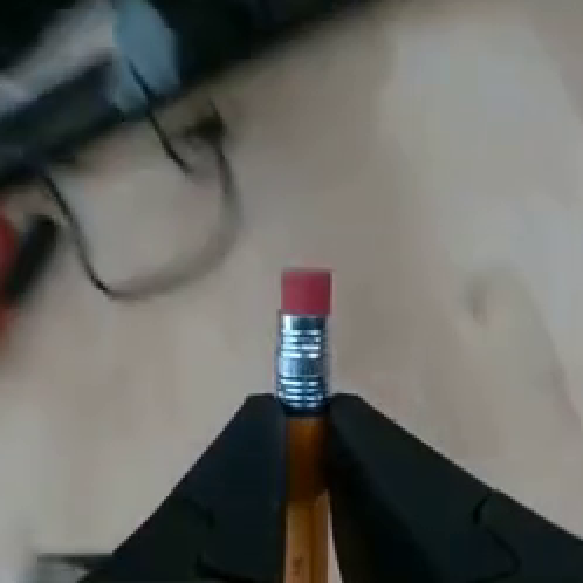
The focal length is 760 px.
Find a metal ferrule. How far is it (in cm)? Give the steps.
Pixel: (300, 328)
Edge pixels: (303, 317), (303, 410)
Size in the image = 410 - 317 = 93 px
Physical size ≈ 1.2 cm
Depth = focal length * physical size / size in the image = 760 * 1.2 / 93 = 9.8 cm
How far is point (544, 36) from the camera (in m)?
0.371
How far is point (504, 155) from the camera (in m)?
0.355
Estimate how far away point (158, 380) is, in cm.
40.6
